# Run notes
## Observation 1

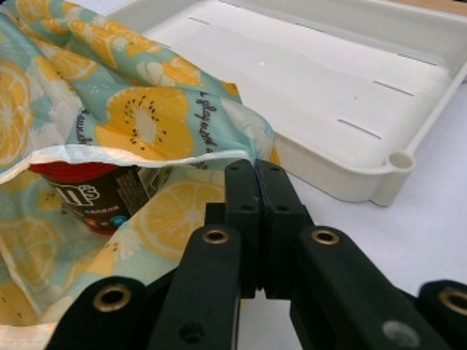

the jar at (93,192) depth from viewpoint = 6.2 inches
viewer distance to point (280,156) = 8.5 inches
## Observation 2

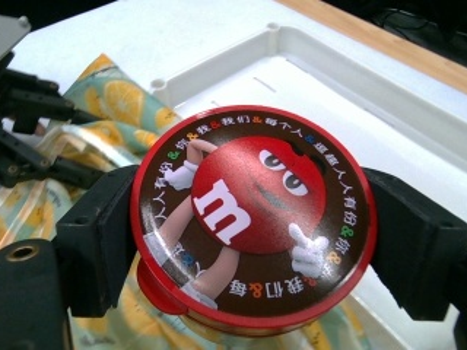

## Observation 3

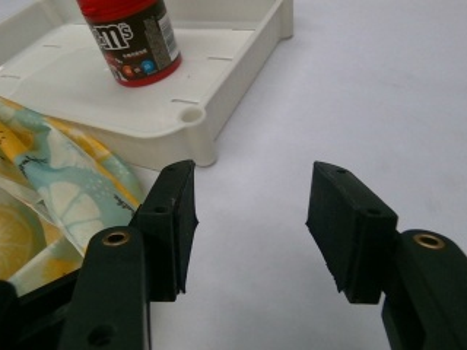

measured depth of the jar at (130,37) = 9.5 inches
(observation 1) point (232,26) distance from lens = 14.3 inches
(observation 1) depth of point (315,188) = 8.5 inches
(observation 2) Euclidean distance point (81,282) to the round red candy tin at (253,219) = 1.7 inches
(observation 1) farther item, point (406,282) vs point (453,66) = point (453,66)
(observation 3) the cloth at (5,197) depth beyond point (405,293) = 3.6 inches
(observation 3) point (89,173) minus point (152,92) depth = -4.8 inches
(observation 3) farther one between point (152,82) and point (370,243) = point (152,82)
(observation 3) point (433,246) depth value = 2.7 inches
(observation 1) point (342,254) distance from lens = 2.6 inches
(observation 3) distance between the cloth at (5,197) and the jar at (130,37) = 5.9 inches
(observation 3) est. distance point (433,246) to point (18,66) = 16.7 inches
